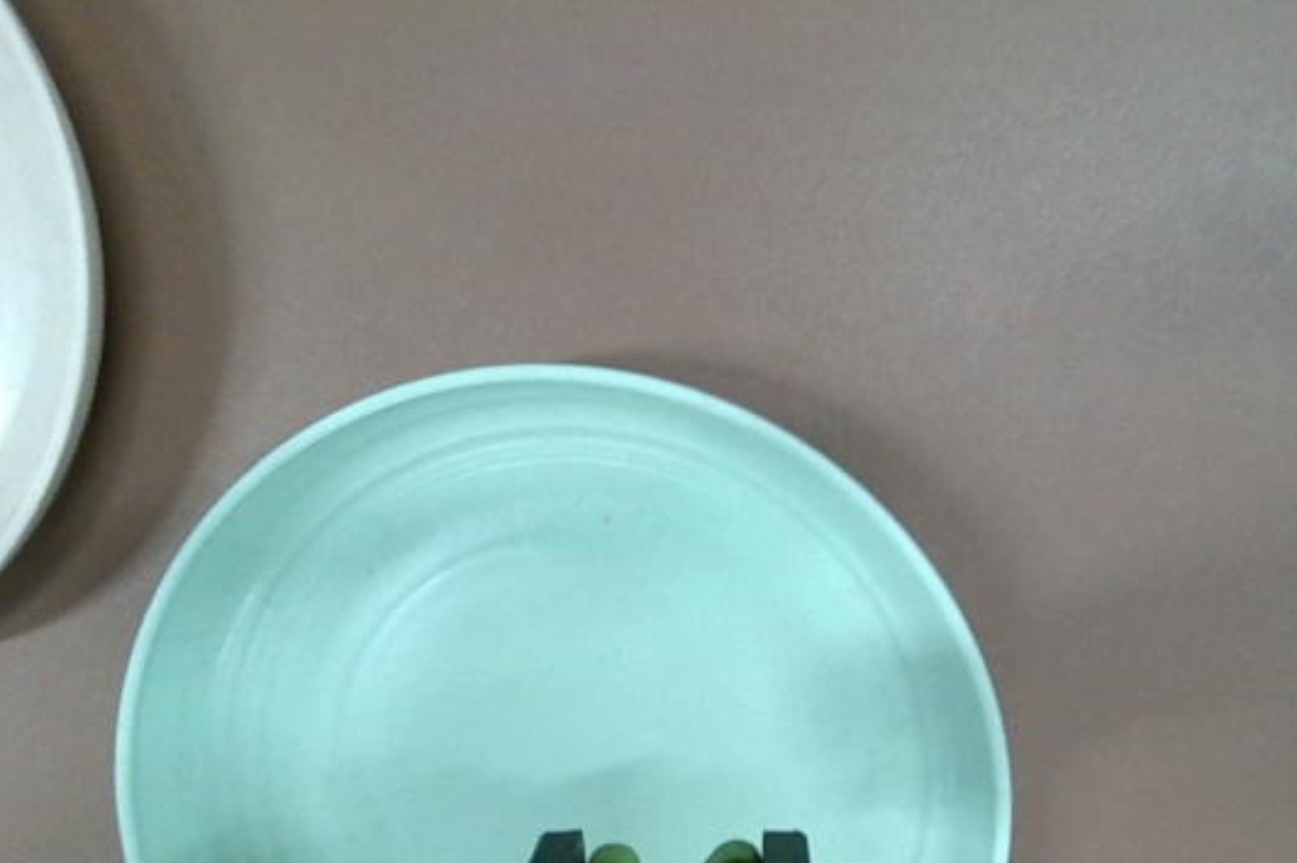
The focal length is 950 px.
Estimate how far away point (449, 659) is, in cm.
22.7
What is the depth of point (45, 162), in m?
0.199
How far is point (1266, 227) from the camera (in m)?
0.208
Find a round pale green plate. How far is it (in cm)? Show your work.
Location: (515, 603)
Edge pixels: (126, 694), (984, 663)
Span in the image = √((984 - 126)² + (694 - 663)²) = 859 px
True span ≈ 18.7 cm
Depth = focal length × true span / span in the image = 950 × 18.7 / 859 = 20.7 cm
